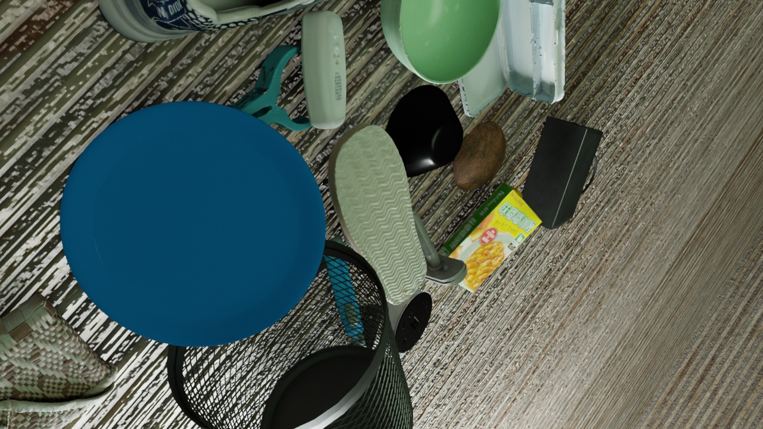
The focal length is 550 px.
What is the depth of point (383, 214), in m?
0.663
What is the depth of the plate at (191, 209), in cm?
49.3
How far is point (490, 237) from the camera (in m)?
0.855
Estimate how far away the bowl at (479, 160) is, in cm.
81.3
